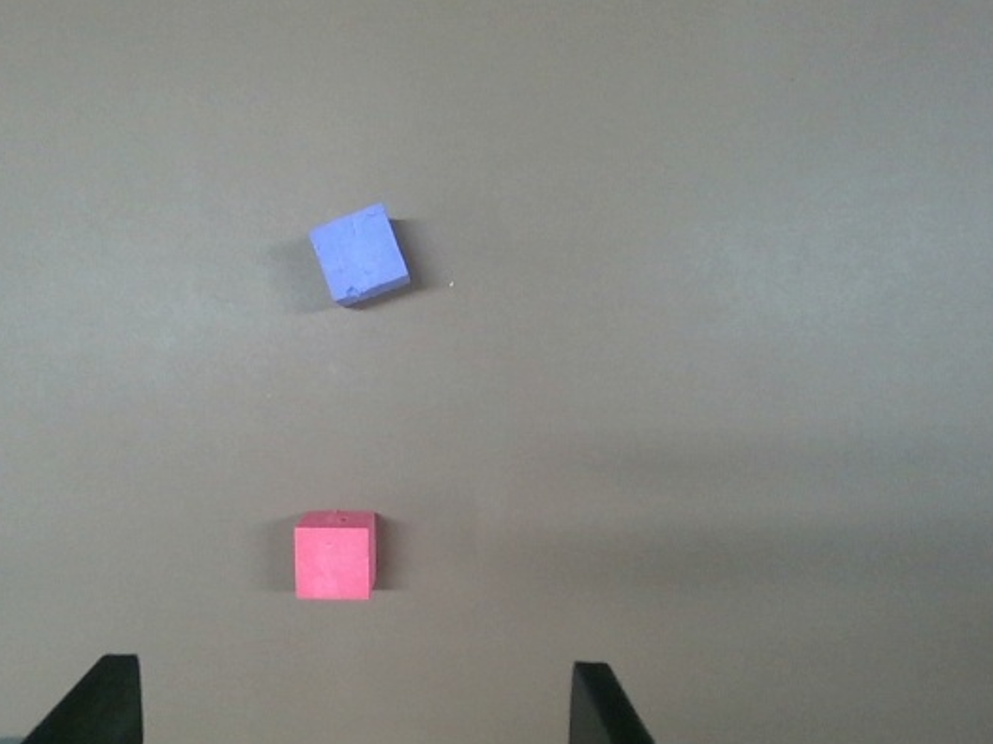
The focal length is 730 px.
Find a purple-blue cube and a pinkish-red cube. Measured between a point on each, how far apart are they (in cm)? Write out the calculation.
Purple-blue cube: at (362, 254), depth ≈ 55.8 cm
Pinkish-red cube: at (335, 553), depth ≈ 58.2 cm
Offset in the image plane ≈ 23.4 cm
Depth offset = 58.2 - 55.8 = 2.4 cm
Distance = √(offset in the image plane² + depth offset²) = √(23.4² + 2.4²) = 23.5 cm
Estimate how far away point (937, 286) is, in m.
0.60
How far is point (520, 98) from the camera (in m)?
0.60
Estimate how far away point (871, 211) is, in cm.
59.7
